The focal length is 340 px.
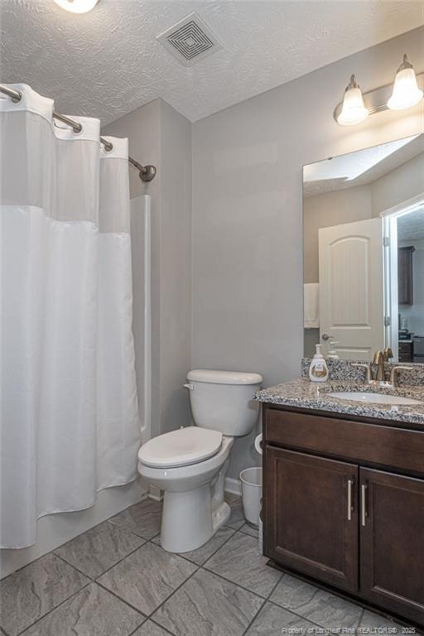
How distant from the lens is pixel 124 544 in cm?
166

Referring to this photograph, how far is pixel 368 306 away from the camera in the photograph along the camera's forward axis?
1695 mm

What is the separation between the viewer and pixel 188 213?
232 cm

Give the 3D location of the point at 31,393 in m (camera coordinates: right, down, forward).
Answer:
(-0.74, 0.31, 1.39)

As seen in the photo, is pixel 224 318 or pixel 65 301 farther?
pixel 224 318

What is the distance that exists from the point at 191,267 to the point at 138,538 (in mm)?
1605

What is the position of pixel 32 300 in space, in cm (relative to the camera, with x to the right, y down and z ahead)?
(-74, -7, 140)

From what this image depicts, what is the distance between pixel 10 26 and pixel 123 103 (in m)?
0.70

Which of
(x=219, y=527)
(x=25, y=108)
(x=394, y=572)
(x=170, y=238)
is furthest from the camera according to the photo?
(x=170, y=238)

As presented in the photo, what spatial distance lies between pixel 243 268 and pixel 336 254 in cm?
56

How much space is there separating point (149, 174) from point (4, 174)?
3.04 feet

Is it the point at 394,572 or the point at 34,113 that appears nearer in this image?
the point at 394,572

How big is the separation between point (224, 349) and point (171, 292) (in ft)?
1.62

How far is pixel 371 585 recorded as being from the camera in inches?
47.0

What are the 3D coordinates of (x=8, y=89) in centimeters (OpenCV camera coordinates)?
(-80, -90, 134)

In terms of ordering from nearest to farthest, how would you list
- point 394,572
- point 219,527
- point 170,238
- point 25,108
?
point 394,572 → point 25,108 → point 219,527 → point 170,238

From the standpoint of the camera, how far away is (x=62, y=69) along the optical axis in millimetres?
1832

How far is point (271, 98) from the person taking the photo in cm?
201

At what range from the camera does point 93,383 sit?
64.2 inches

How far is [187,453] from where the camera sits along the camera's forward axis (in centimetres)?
155

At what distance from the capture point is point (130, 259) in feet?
6.15

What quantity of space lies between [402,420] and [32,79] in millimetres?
2457

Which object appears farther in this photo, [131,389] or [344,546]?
[131,389]
